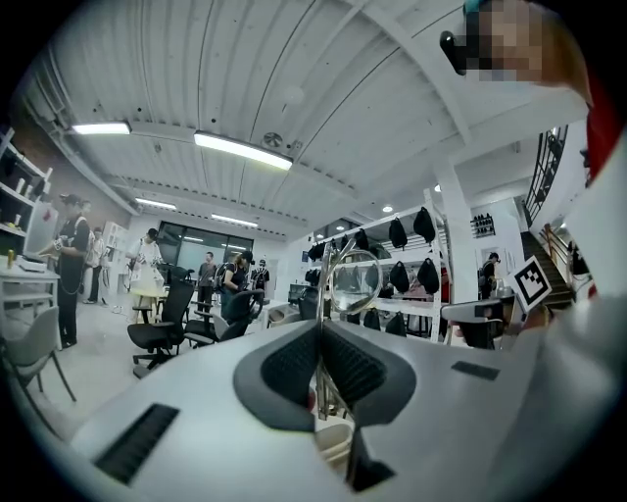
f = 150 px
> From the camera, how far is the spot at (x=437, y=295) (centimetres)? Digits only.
87.4
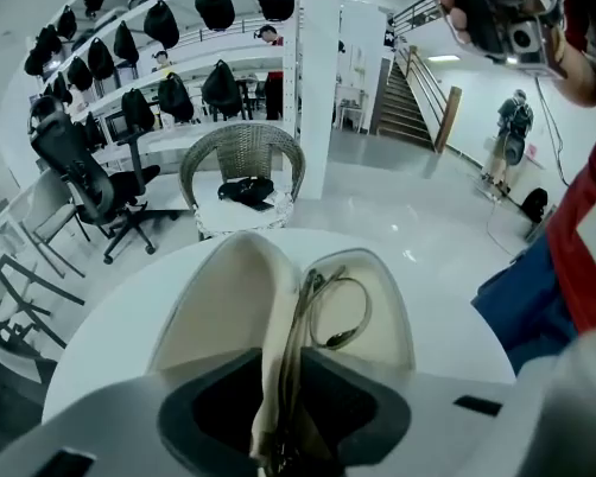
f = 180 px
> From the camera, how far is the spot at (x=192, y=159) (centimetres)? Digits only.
72.1
